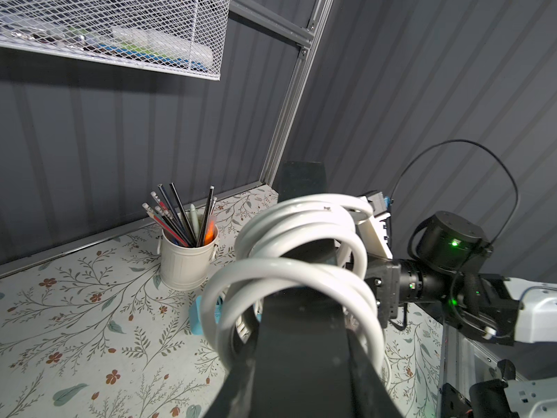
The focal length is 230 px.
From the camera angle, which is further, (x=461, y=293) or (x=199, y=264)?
(x=199, y=264)

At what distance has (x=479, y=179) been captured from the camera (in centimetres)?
52.0

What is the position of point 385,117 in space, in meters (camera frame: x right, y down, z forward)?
(0.294, -0.233, 0.609)

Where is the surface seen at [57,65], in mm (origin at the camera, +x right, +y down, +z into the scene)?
(-302, -186, 354)

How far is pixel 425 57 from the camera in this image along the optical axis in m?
0.524

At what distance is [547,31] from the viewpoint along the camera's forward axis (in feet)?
1.304

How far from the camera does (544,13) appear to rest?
39.4cm

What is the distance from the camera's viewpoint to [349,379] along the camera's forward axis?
2.65 inches

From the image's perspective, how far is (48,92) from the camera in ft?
1.192

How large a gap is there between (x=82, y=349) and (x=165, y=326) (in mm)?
106

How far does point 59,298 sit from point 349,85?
75.5 centimetres

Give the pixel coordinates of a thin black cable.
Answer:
[460, 140]

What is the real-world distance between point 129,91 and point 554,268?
945 mm

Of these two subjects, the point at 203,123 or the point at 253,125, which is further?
the point at 253,125

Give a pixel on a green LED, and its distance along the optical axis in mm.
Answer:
(454, 244), 264 mm

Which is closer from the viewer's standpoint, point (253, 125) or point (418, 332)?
point (418, 332)

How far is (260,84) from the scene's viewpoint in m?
0.639

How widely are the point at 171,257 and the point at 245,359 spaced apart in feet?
1.328

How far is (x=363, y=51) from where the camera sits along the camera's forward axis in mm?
600
